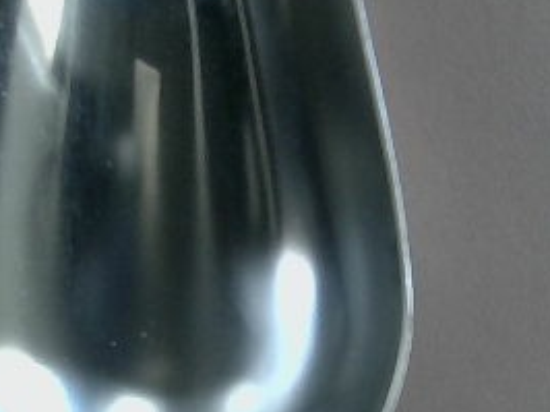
camera range to pixel (503, 379) - 21.4cm
pixel (422, 52) camera range - 21.3cm
pixel (449, 386) z-depth - 21.4cm
